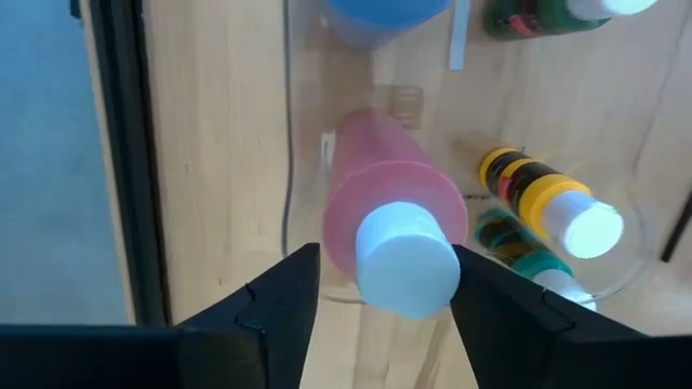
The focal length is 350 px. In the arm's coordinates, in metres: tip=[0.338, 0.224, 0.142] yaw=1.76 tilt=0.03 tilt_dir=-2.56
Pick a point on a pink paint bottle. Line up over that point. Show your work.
Pink paint bottle: pixel (395, 220)
Spot straight below the gripper: (381, 258)
Gap right in the picture ~ 0.002 m
Gap up in the picture ~ 0.018 m
Picture right, in the arm's axes = (cos(yaw), sin(yaw)) = (cos(1.76), sin(1.76)) = (-0.188, 0.982)
Picture up, in the arm's axes = (-sin(yaw), cos(yaw)) = (-0.982, -0.188)
Move = gap right * picture right + gap up * picture up = 0.002 * (-0.188, 0.982) + 0.018 * (-0.982, -0.188) = (-0.018, -0.001) m
Goal = tip + move = (0.338, 0.224) + (-0.018, -0.001) = (0.320, 0.223) m
Distance to move = sqrt((-0.018)**2 + (-0.001)**2) = 0.018 m
Lined up before moving (within 0.02 m)? 0.018 < 0.02, so yes
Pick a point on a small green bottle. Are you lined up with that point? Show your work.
Small green bottle: pixel (520, 19)
Spot straight below the gripper: (381, 258)
Gap right in the picture ~ 0.076 m
Gap up in the picture ~ 0.082 m
Picture right, in the arm's axes = (cos(yaw), sin(yaw)) = (cos(1.76), sin(1.76)) = (-0.188, 0.982)
Picture up, in the arm's axes = (-sin(yaw), cos(yaw)) = (-0.982, -0.188)
Move = gap right * picture right + gap up * picture up = 0.076 * (-0.188, 0.982) + 0.082 * (-0.982, -0.188) = (-0.095, 0.059) m
Goal = tip + move = (0.338, 0.224) + (-0.095, 0.059) = (0.243, 0.283) m
Distance to move = sqrt((-0.095)**2 + 0.059**2) = 0.112 m
Lined up (within 0.02 m)? 0.112 >= 0.02, so no
